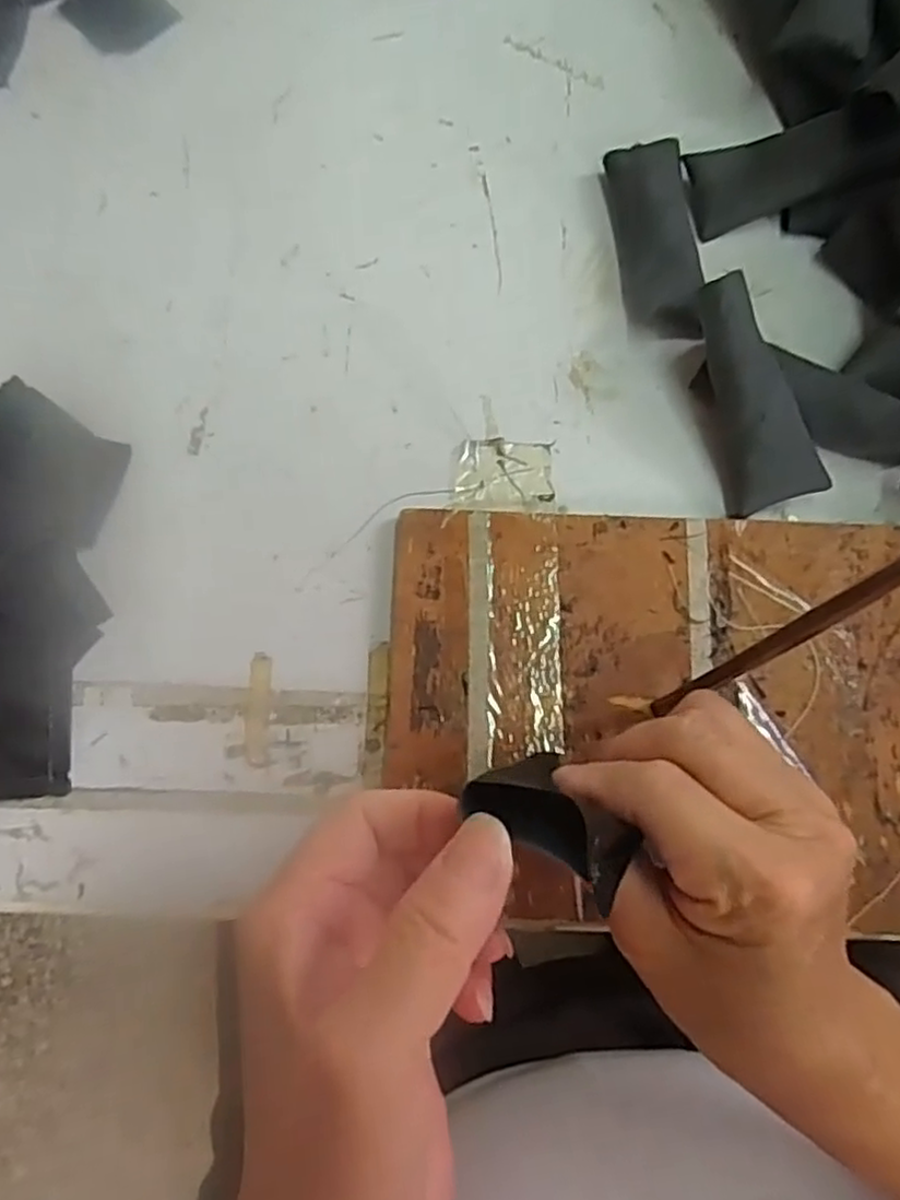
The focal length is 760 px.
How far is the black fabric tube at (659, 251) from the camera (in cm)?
38.5
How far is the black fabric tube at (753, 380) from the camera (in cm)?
35.4
